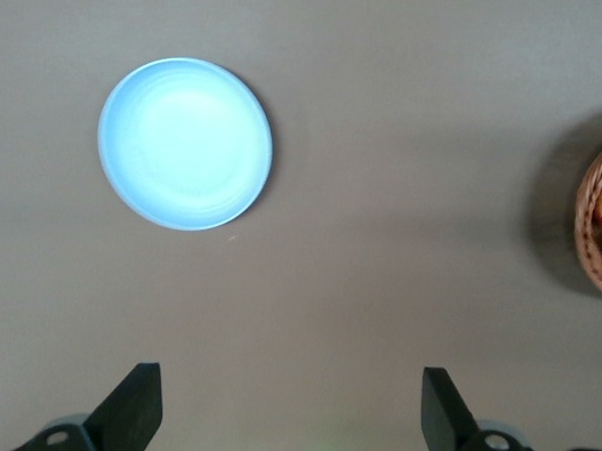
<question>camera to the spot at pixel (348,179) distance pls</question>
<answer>54.4 cm</answer>
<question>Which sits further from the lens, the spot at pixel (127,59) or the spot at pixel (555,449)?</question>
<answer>the spot at pixel (555,449)</answer>
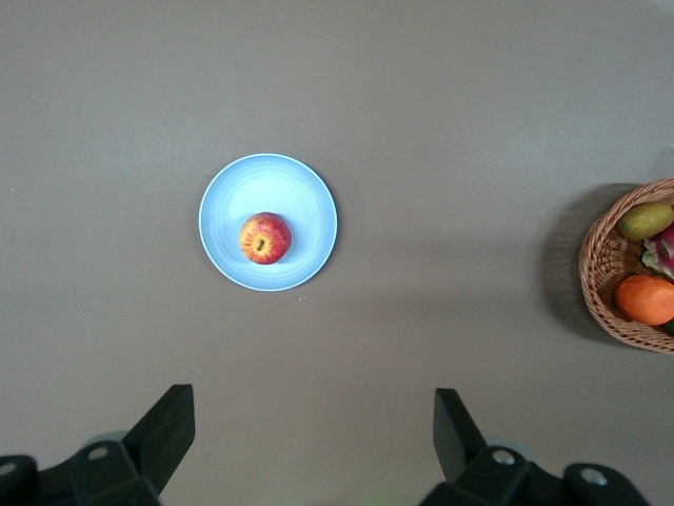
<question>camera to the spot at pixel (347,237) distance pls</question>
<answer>62.0 cm</answer>
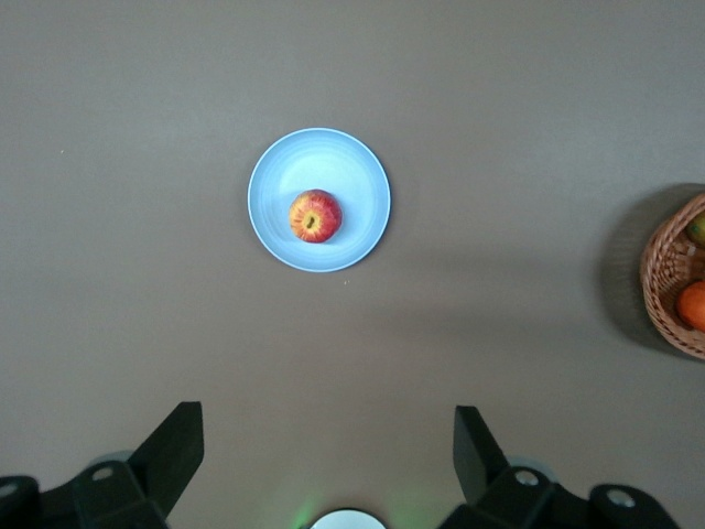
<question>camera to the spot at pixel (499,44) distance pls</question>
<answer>57.6 cm</answer>
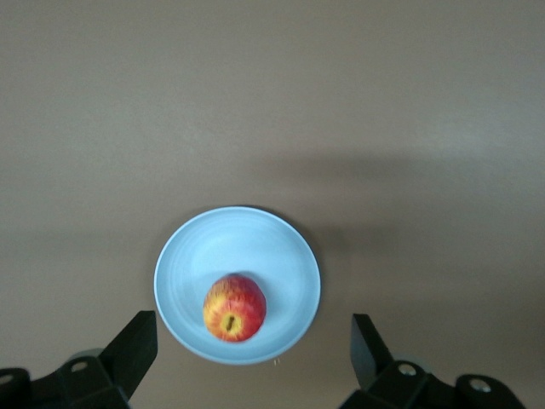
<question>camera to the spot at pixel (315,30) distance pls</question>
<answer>37.6 cm</answer>
